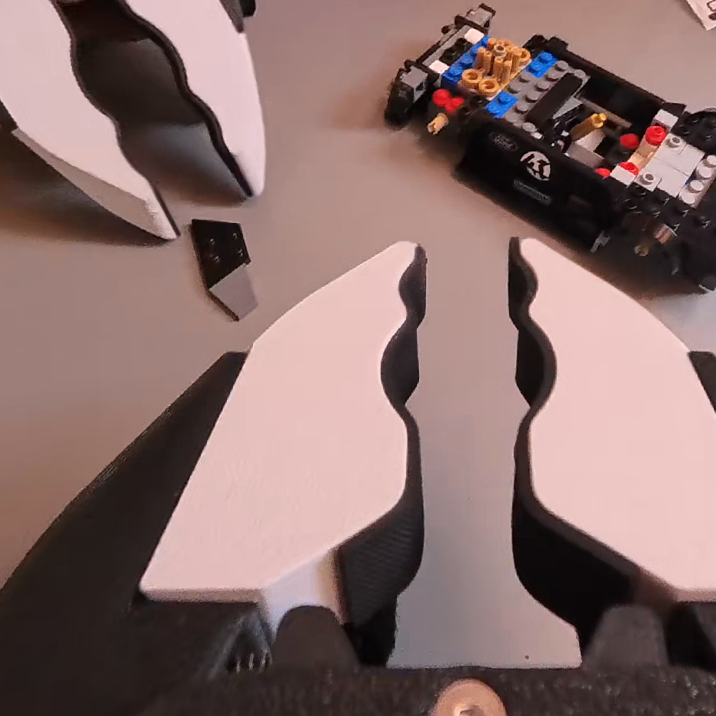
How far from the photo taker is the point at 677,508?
2.67 inches

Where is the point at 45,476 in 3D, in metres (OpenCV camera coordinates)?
(-0.087, 0.032, 0.205)

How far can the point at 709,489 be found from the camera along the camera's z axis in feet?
0.226

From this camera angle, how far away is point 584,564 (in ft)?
0.220

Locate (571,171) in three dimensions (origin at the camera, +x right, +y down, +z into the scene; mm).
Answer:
(78, -68, 210)

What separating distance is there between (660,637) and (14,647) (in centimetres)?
6.0

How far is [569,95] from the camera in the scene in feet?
0.737

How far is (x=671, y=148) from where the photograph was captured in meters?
0.215

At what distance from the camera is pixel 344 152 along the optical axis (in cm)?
25.2

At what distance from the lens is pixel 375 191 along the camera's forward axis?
0.797 feet

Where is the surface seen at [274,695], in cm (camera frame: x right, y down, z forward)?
(-0.6, 2.7, 5.7)

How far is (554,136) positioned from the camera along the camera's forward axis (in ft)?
0.744

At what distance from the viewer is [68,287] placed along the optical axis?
9.15 inches
